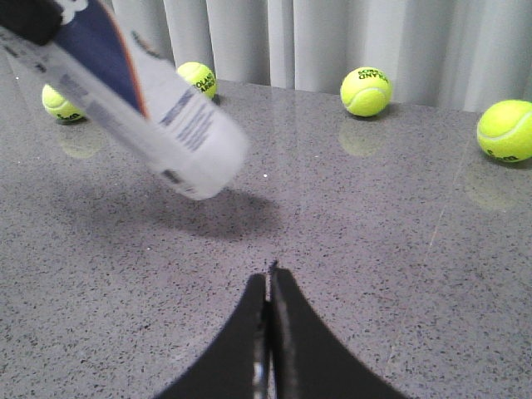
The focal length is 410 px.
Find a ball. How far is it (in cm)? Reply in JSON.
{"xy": [366, 87], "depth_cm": 55.0}
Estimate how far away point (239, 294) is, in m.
0.326
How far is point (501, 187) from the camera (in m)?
0.426
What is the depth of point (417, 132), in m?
0.541
